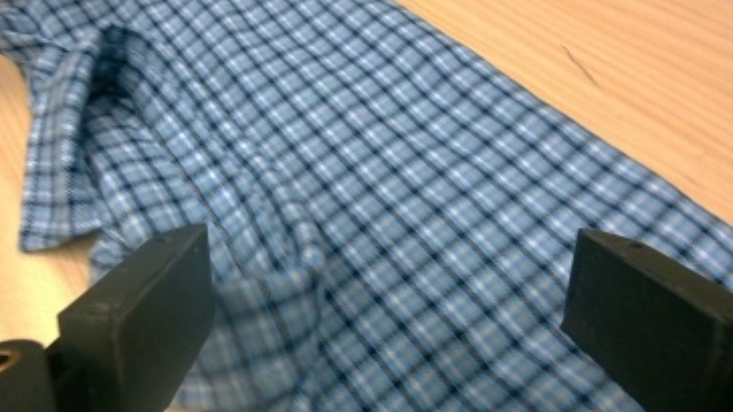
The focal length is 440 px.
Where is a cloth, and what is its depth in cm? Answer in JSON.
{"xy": [394, 209], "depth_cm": 14.6}
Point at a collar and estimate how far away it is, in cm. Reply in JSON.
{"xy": [73, 128], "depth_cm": 14.0}
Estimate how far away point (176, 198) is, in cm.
14.5
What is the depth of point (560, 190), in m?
0.144
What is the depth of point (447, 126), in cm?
16.3
